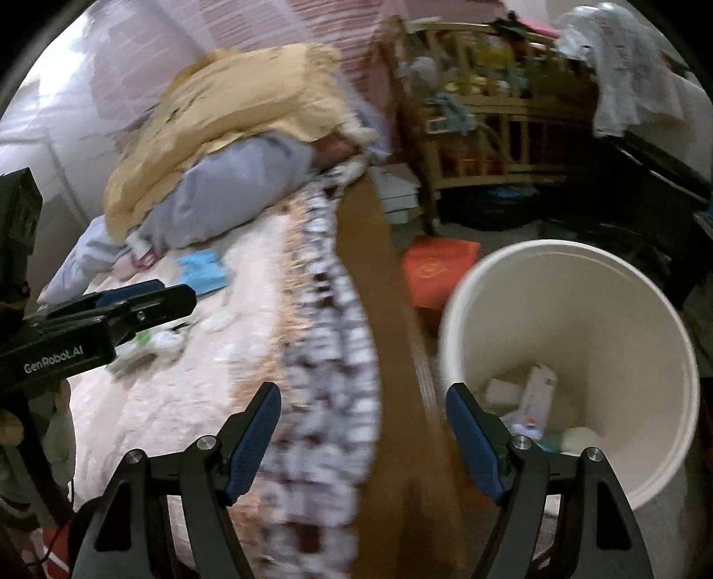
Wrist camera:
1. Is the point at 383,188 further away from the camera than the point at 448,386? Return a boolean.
true
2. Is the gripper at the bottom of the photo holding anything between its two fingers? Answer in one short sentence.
No, the gripper's fingers are open and hold nothing.
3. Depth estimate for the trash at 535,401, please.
12.5 inches
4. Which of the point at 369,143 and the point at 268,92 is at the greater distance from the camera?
the point at 369,143
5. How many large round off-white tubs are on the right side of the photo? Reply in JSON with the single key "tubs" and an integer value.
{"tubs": 1}
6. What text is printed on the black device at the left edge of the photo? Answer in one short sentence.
It says "GenRobot.AI" in white letters.
